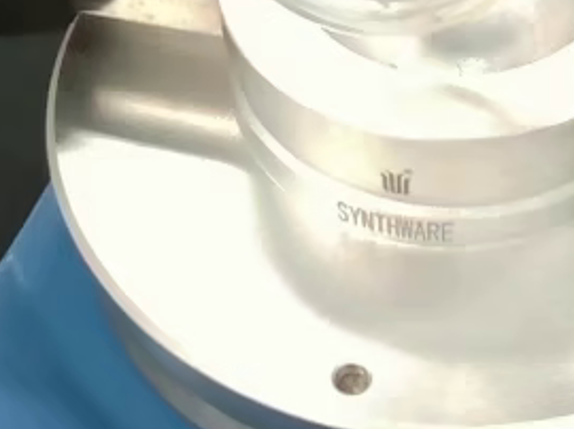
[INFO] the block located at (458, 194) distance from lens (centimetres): 19.8
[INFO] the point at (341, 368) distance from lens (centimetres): 19.8
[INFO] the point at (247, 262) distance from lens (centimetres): 21.0
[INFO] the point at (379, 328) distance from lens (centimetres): 20.0
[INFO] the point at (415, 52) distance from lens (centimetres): 19.8
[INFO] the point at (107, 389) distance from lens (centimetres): 23.3
